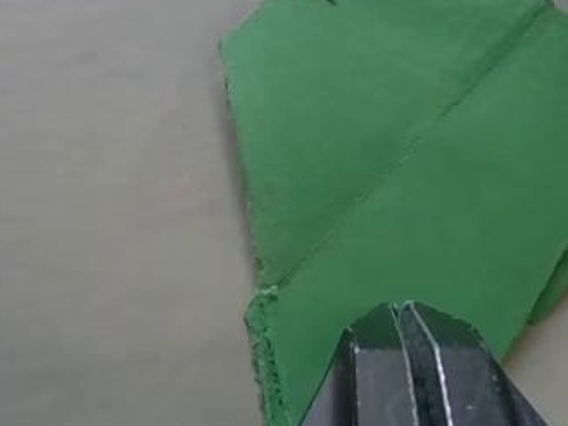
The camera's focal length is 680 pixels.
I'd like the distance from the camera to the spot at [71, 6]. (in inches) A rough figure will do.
~5 inches
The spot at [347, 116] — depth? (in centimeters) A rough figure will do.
~13 centimeters
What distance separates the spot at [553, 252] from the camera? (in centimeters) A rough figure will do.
~12 centimeters
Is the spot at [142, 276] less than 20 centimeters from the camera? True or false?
True
